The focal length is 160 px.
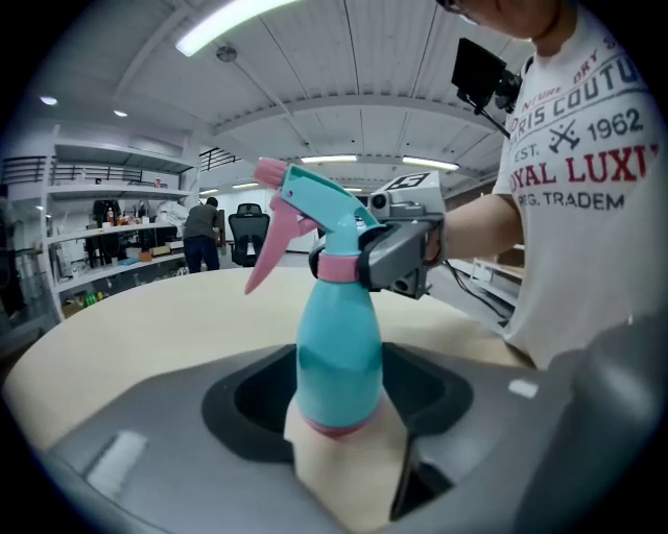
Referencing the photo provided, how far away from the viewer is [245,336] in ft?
0.775

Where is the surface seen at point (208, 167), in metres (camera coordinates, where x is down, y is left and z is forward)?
(-3.681, 4.742, 4.203)

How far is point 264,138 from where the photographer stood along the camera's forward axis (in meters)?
2.583

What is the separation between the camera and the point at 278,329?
26.7 centimetres

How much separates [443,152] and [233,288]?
4.330 metres

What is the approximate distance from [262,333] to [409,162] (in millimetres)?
3754

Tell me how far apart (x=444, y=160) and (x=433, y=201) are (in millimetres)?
4518

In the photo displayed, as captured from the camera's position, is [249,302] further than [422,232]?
Yes

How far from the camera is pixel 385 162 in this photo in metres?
3.414

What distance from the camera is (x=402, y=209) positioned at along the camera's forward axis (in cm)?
16.4

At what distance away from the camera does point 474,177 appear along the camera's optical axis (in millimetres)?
3057

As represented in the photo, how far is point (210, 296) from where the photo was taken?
343 millimetres

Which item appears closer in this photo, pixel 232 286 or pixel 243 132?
pixel 232 286

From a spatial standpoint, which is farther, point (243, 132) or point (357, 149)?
point (357, 149)

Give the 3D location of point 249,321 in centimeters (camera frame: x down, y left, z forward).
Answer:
(10.7, 17.2, 27.7)

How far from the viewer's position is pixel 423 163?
2.648 metres

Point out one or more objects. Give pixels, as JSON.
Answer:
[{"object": "spray bottle", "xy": [339, 344]}]

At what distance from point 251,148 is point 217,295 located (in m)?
4.257
